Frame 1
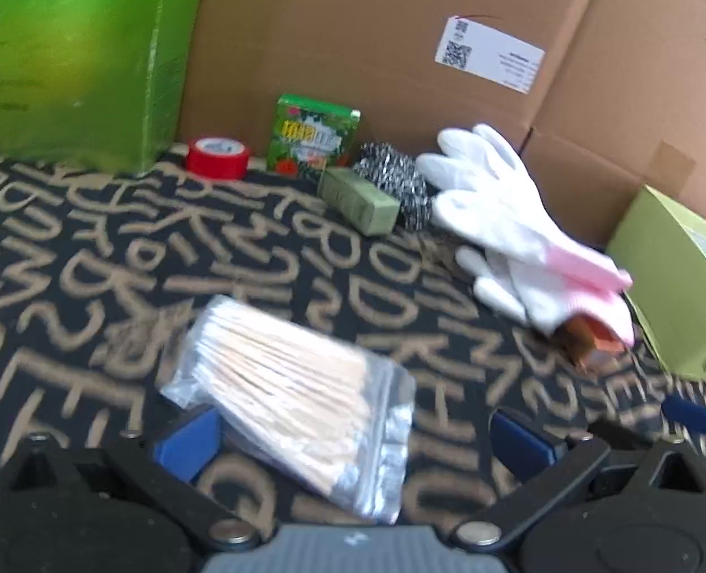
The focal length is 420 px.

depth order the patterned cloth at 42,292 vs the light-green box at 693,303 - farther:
the light-green box
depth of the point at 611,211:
36.2 cm
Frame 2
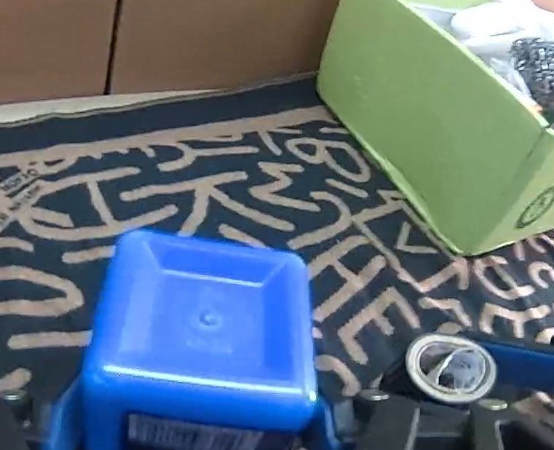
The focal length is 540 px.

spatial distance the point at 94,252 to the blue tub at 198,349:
10.4 cm
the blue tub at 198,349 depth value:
11.6 cm
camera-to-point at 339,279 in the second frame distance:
23.5 cm
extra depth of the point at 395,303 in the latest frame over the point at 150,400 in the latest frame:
13.0 cm
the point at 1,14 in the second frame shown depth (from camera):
22.7 cm
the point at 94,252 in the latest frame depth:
20.3 cm
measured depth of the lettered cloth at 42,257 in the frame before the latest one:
17.6 cm
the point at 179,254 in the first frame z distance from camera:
20.8 cm
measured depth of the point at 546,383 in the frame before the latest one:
21.7 cm
